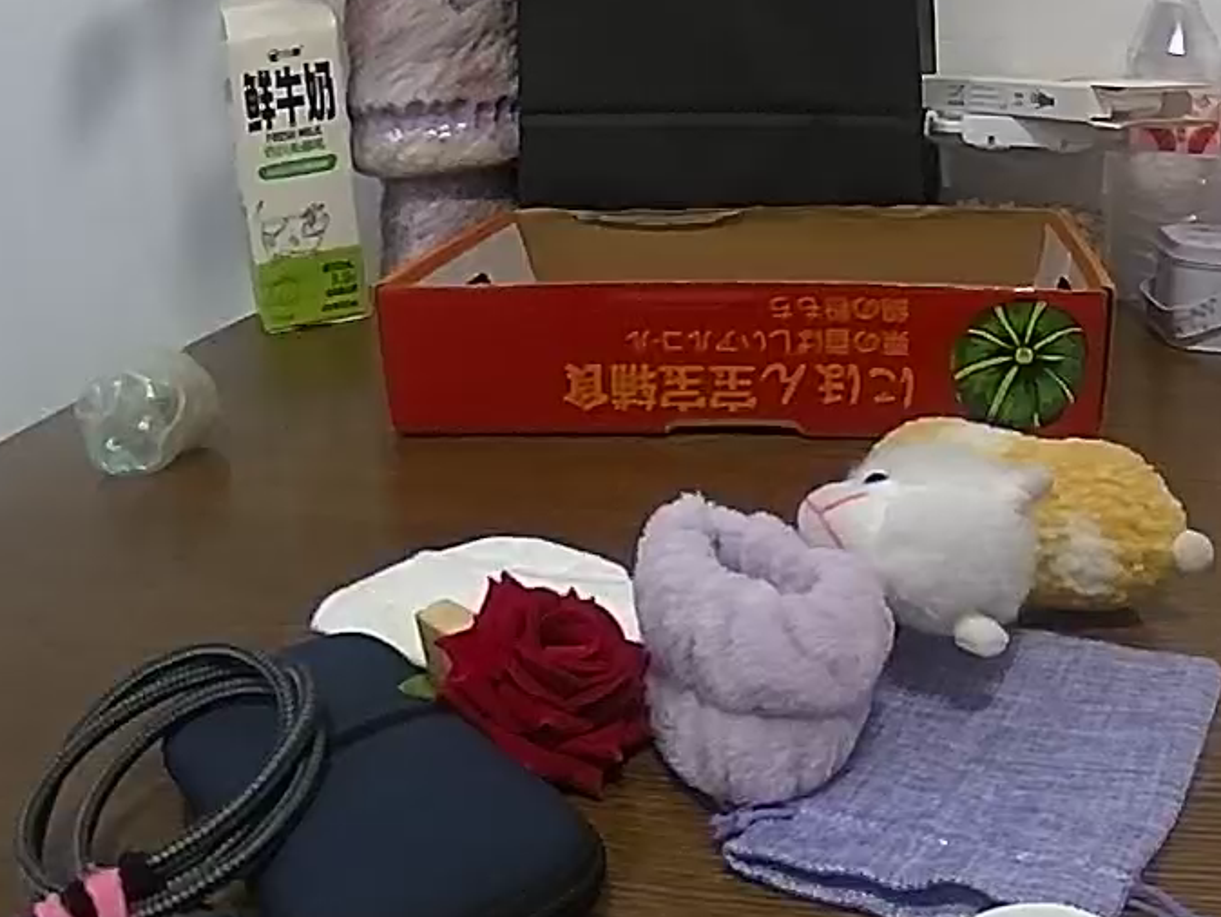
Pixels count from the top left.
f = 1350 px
Quick one: is the lilac plush roll under 1.1 in wide? (yes/no)
=> No
closer one? the flower vase / the red cardboard box
Use a full sentence.
=> Between the flower vase and the red cardboard box, the one that comes first in depth is the red cardboard box.
Find the depth of the lilac plush roll. Answer in inches. Round it. Use a full sentence.
=> Seen from the camera, the lilac plush roll lies at a depth of 12 in.
